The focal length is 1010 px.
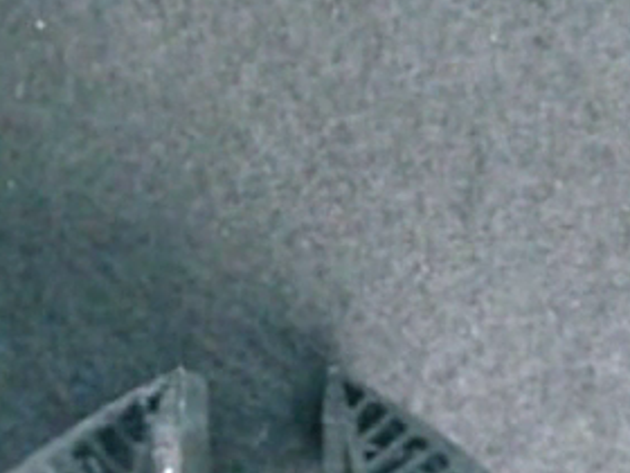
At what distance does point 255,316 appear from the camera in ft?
0.424

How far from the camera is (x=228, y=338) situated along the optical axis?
5.05 inches

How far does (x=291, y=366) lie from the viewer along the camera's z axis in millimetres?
128

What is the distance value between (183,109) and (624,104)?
0.058m

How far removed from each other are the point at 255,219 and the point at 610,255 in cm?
4.7

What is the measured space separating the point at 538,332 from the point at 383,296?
21mm

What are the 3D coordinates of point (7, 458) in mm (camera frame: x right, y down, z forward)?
(-38, 28, 126)

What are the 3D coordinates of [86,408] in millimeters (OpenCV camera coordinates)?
(-29, 22, 126)

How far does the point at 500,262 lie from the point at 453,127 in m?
0.019

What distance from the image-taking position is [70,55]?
12.9 cm

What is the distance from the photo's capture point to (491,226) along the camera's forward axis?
0.436ft

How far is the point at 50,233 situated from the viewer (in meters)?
0.126

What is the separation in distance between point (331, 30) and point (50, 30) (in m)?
0.036

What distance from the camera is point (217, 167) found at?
0.427 feet

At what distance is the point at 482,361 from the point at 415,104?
0.113 feet

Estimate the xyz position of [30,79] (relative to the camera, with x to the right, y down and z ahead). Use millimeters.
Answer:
(-36, -20, 128)

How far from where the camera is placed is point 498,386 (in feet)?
0.434

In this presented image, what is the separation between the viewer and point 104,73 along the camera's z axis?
0.129 m
